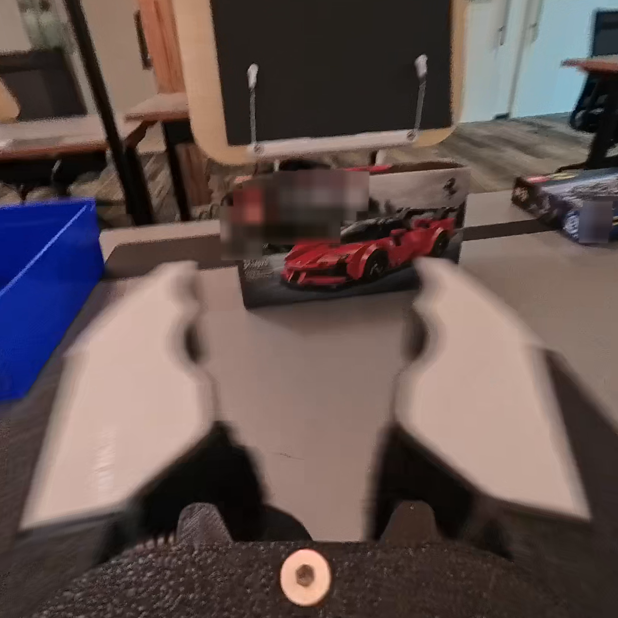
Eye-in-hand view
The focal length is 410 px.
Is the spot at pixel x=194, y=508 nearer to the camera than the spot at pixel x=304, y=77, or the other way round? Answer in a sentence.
Looking at the spot at pixel x=304, y=77 and the spot at pixel x=194, y=508, what sits nearer the lens is the spot at pixel x=194, y=508.

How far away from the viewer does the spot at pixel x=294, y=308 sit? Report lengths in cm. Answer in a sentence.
The z-distance from the camera to the spot at pixel x=294, y=308 is 49.1 cm.

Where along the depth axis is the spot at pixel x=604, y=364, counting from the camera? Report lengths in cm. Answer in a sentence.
The camera sees the spot at pixel x=604, y=364 at a depth of 38.4 cm.

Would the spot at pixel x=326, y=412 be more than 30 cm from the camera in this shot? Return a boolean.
True

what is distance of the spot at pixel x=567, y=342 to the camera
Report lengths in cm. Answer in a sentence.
From the viewpoint of this photo, the spot at pixel x=567, y=342 is 41.4 cm away.

